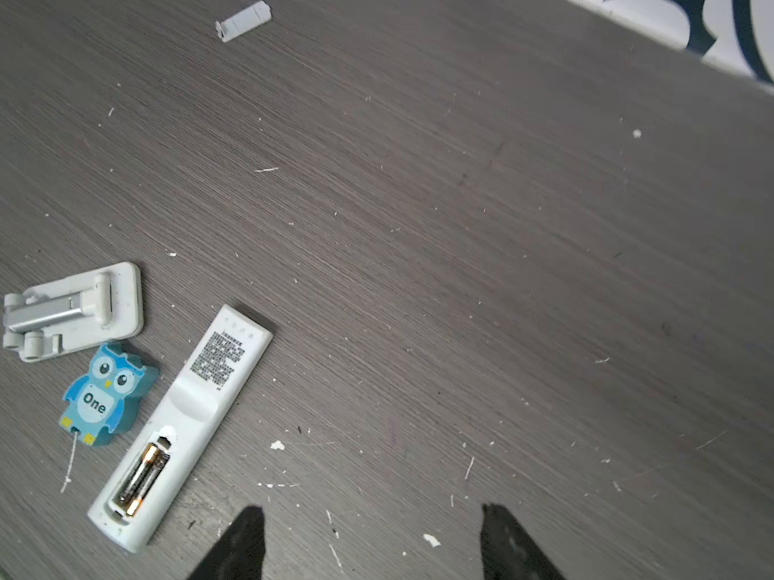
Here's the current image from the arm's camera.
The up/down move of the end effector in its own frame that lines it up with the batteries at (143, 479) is 15.4 cm down.
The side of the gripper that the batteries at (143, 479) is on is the left.
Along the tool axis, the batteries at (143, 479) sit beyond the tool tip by 14.5 cm.
